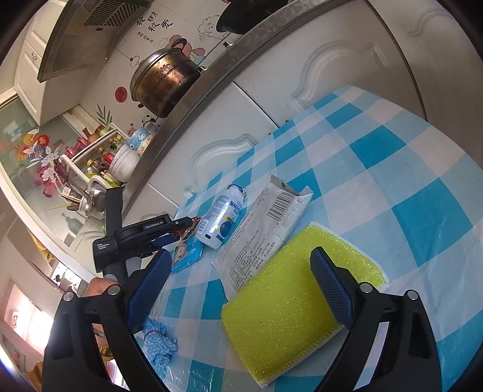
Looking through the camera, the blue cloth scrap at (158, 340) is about seventeen centimetres away.
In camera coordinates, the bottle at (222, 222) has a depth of twenty-five centimetres.
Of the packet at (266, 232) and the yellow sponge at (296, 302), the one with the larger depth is the packet.
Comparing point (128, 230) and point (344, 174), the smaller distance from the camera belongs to point (344, 174).
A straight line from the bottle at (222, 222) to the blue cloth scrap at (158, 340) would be nineteen centimetres long.
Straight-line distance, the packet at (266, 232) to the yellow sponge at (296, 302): eight centimetres.
